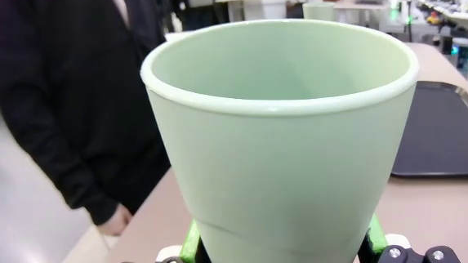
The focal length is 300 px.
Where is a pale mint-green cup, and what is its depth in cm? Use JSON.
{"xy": [282, 114], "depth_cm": 5.9}
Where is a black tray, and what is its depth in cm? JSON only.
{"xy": [451, 140], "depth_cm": 42.5}
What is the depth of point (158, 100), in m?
0.067
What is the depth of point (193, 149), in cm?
6.8
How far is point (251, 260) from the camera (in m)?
0.087
